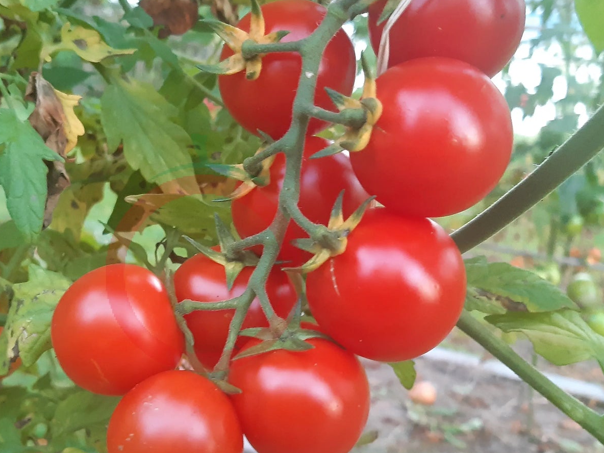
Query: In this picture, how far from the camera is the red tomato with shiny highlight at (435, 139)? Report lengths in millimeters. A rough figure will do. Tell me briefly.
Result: It's roughly 221 millimetres from the lens.
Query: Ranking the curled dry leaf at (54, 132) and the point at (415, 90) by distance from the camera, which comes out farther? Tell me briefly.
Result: The curled dry leaf at (54, 132) is farther.
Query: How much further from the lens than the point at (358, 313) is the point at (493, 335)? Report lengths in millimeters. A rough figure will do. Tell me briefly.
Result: Approximately 71 millimetres.
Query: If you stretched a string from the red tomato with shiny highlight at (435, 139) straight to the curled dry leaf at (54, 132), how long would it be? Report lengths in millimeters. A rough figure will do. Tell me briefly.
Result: Around 139 millimetres, point to point.
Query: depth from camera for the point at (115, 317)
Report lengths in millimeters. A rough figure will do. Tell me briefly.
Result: I'd say 251 millimetres.
